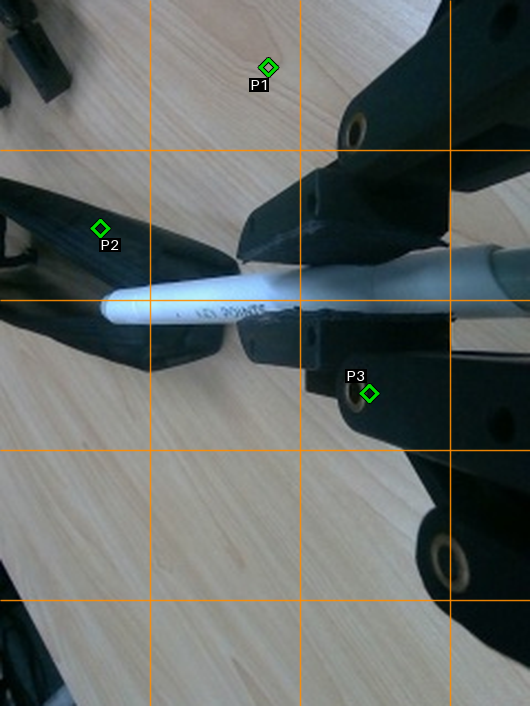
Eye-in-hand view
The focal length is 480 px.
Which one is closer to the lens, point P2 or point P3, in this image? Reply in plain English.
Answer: Looking at point P2 and point P3, the camera sits closer to point P3.
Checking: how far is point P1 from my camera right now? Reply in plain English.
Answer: Looking through the camera, point P1 is about 234 millimeters away.
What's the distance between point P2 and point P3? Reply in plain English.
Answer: Measured point to point, point P2 and point P3 are 190 millimeters apart.
